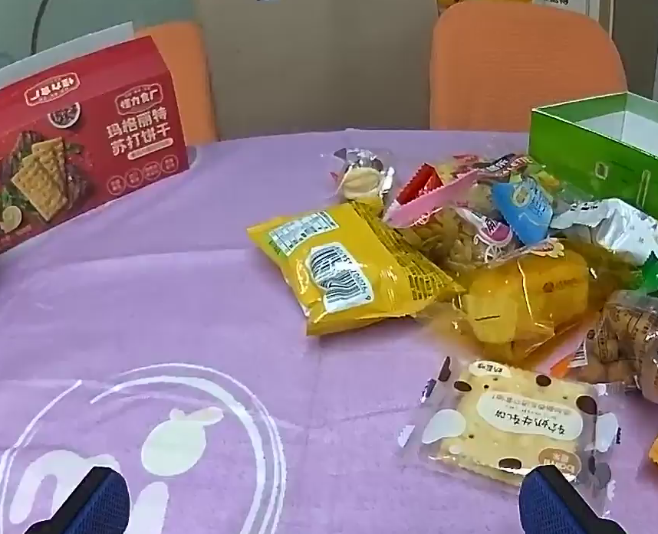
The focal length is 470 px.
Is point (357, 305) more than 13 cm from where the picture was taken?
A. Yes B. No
A
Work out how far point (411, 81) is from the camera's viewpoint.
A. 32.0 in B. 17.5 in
A
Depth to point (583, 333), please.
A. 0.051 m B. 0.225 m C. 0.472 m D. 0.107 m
B
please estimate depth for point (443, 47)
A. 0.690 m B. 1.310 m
A
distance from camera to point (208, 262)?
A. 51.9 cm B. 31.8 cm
B
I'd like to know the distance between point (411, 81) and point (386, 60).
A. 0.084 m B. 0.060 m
B
